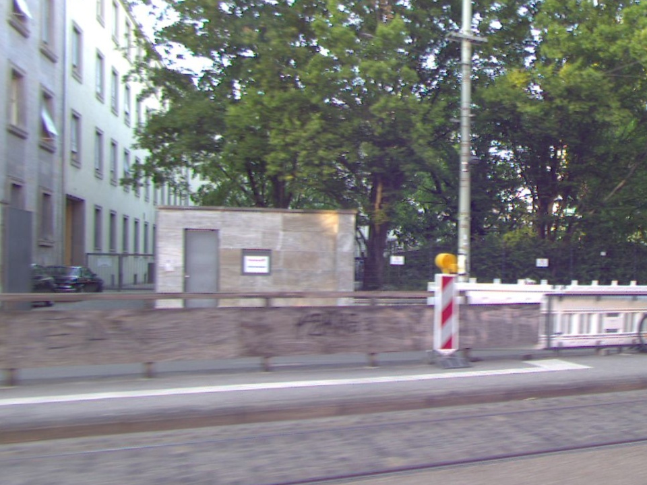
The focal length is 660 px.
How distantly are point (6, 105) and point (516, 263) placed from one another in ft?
68.5

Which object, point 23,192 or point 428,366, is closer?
point 428,366

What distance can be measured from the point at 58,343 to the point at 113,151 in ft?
125

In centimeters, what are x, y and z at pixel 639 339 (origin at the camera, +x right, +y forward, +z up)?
(514, 1011, -152)

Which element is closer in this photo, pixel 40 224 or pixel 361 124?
pixel 361 124

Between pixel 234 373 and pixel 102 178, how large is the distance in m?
35.9

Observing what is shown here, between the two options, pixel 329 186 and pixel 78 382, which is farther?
pixel 329 186

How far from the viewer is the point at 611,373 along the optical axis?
7.81m

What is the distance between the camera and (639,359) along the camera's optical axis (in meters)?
8.68

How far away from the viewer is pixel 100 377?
825 centimetres

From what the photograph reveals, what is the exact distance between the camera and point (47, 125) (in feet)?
105

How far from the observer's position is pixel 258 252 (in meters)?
20.7

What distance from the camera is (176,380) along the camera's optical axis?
25.7ft

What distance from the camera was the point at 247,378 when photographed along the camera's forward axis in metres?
7.74

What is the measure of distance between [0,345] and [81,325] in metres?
0.82

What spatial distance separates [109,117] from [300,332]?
37.7 meters

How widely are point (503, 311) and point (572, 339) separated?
1.34m

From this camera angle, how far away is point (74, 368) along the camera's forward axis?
32.8 feet

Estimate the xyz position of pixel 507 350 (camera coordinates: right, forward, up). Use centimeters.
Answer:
(281, 979, -159)

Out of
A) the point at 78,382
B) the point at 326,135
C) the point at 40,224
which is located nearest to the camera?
the point at 78,382

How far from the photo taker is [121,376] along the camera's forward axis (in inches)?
325

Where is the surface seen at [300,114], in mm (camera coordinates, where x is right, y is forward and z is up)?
(-579, 20349, 3660)

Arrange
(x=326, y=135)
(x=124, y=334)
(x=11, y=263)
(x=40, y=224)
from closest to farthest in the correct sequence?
(x=124, y=334) → (x=326, y=135) → (x=11, y=263) → (x=40, y=224)
